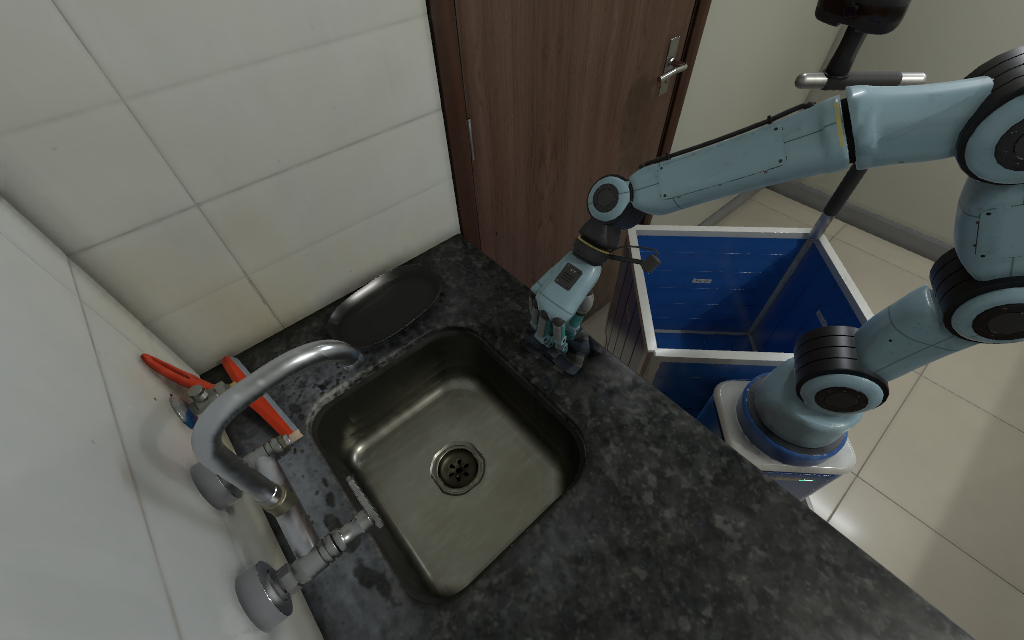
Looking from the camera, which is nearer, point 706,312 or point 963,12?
point 706,312

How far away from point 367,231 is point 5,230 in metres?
0.485

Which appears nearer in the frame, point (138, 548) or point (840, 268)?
point (138, 548)

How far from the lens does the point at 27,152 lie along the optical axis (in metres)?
0.492

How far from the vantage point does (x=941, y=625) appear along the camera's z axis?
0.531 meters

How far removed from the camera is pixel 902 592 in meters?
0.554

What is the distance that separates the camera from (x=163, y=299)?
2.233 feet

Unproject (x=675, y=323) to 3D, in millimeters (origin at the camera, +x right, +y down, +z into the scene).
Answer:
(613, 13, 1605)

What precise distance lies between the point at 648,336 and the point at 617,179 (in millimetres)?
485

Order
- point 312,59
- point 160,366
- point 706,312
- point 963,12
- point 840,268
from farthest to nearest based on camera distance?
point 963,12 → point 706,312 → point 840,268 → point 312,59 → point 160,366

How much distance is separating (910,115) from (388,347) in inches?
31.63

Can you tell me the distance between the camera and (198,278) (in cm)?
69.8

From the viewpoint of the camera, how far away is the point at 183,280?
0.684 m

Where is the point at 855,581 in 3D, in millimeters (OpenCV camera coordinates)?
(452, 344, 563)

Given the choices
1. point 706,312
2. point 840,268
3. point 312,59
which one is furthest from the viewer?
point 706,312

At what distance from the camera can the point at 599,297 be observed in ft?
6.172

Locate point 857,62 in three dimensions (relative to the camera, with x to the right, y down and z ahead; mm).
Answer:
(1577, -1176, 1954)

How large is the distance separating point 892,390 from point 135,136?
2.324 meters

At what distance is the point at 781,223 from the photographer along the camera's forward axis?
7.662 feet

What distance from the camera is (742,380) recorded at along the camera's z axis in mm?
1044

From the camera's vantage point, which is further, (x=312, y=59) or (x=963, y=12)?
(x=963, y=12)

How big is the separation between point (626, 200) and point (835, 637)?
0.623 metres

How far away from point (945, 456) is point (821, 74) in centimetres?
144.7
